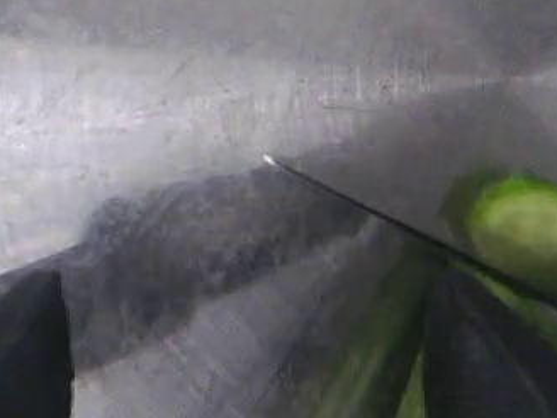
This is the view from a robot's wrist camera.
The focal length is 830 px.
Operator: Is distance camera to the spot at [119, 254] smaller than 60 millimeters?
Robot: No
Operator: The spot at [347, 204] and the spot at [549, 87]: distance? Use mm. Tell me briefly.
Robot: About 44 millimeters.
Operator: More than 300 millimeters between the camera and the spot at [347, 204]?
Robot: No
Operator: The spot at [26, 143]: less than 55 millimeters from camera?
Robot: No
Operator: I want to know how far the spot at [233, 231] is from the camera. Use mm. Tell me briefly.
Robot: 142 millimeters or so.
